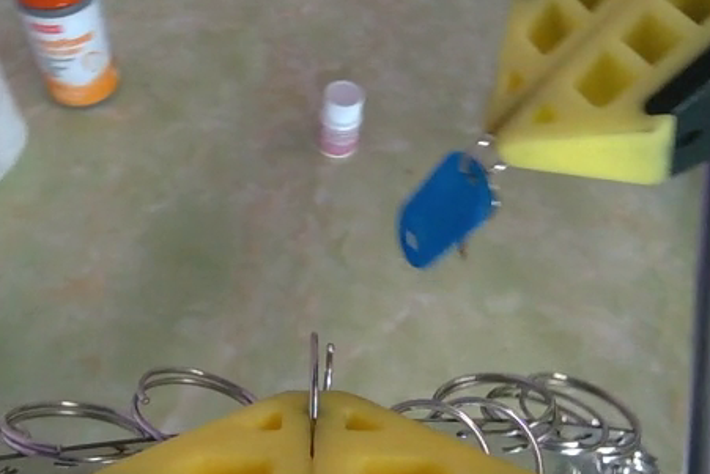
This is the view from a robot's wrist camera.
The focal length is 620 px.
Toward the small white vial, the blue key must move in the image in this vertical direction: up.
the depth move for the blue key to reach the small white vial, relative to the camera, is farther
